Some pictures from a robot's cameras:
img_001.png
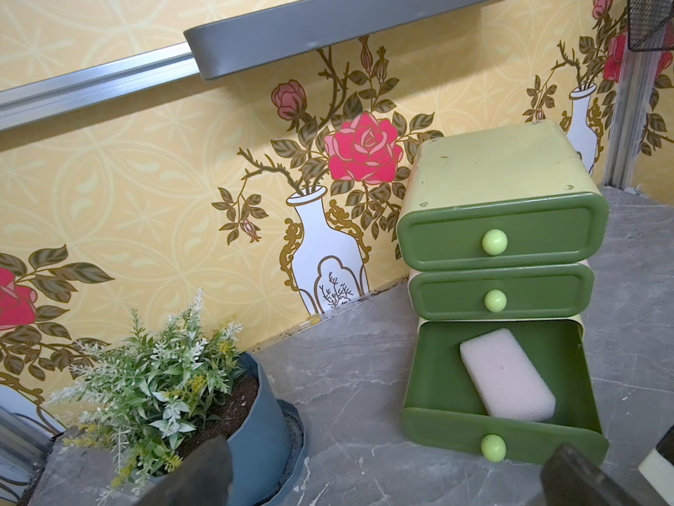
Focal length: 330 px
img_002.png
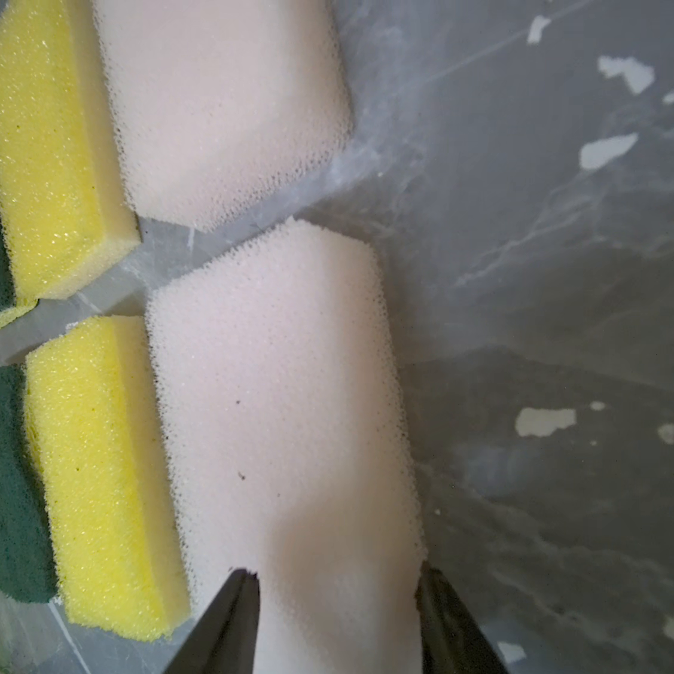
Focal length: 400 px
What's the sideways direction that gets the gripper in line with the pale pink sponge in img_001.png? Right
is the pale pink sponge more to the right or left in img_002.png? Left
